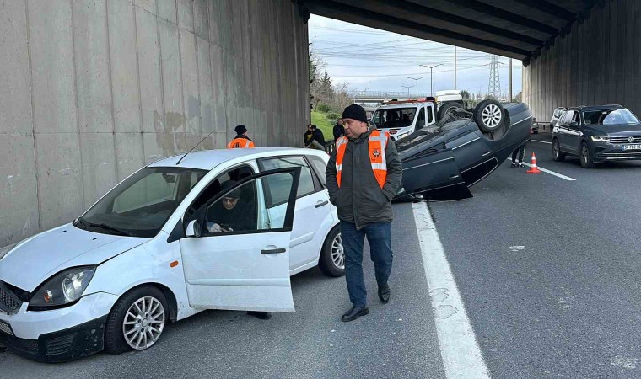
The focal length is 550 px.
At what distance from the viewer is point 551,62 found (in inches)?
1860

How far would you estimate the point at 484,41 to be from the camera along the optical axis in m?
45.8

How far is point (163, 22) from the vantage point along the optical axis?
1135cm

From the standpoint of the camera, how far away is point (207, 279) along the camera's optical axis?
4473 mm

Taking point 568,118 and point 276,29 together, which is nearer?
point 568,118

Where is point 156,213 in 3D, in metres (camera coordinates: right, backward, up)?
(-1.42, -4.75, -0.21)

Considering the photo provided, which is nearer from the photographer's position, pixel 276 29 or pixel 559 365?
pixel 559 365

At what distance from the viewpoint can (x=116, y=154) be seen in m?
9.31

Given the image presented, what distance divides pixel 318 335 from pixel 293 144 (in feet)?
72.0

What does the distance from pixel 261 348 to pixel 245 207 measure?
1.17m

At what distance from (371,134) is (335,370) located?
1963mm

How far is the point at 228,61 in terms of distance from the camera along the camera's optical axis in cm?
1562

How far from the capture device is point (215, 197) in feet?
15.0

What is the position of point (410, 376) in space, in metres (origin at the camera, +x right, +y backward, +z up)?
(0.59, -3.59, -1.22)

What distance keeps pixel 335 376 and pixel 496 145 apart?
8314mm

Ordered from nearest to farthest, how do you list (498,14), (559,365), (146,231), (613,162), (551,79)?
(559,365) → (146,231) → (613,162) → (498,14) → (551,79)

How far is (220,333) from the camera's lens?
4551 mm

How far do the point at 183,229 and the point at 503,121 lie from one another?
838 centimetres

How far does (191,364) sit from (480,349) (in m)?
2.08

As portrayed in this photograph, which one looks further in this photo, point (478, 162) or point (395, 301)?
point (478, 162)

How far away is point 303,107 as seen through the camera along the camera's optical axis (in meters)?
29.6

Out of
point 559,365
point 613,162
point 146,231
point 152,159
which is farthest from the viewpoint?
point 613,162

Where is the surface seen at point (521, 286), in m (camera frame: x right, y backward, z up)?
(1.95, -5.33, -0.94)
